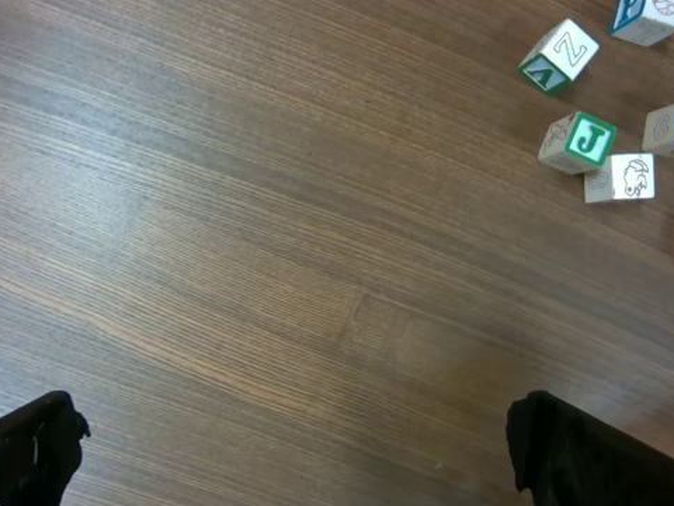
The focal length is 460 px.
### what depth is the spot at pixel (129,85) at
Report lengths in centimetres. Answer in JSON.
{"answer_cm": 30.2}

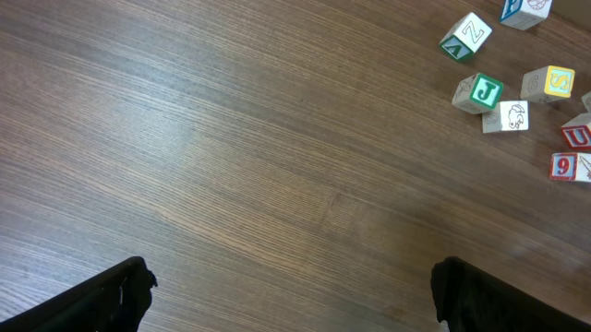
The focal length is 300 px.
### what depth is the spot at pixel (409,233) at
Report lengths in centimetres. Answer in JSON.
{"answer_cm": 33.2}

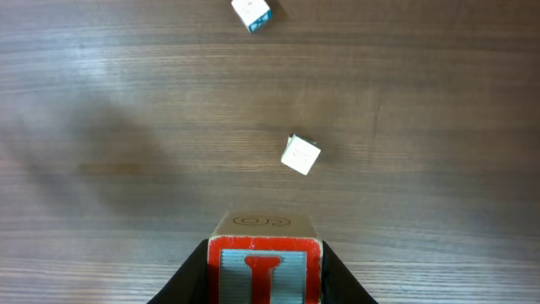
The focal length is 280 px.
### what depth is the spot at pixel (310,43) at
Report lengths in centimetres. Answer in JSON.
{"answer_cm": 32.6}

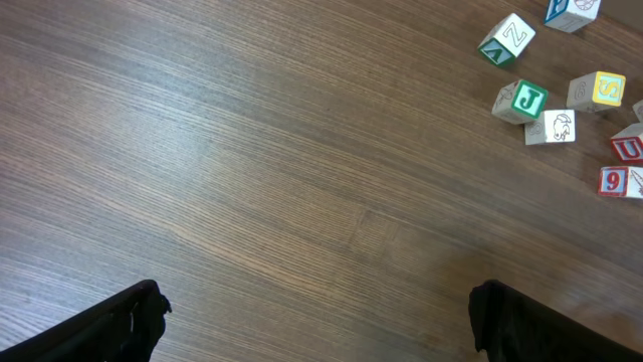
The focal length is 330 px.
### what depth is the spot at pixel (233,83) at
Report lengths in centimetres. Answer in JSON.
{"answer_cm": 31.4}

